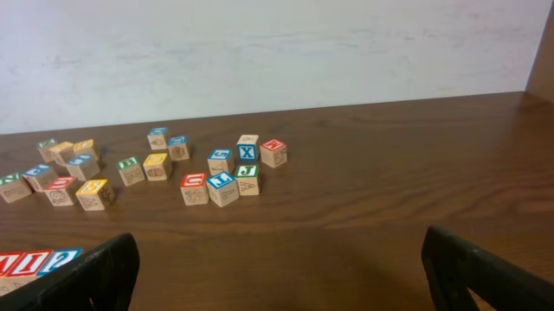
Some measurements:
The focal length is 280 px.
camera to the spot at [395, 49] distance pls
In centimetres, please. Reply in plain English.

56.9 cm, roughly.

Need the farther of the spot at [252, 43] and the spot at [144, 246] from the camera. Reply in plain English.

That's the spot at [252, 43].

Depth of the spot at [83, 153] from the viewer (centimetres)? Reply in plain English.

47.4 cm.

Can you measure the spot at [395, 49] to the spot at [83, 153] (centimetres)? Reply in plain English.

Estimated: 61.6 cm.

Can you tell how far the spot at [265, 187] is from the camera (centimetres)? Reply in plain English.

39.3 cm or so.

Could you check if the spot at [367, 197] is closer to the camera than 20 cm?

No

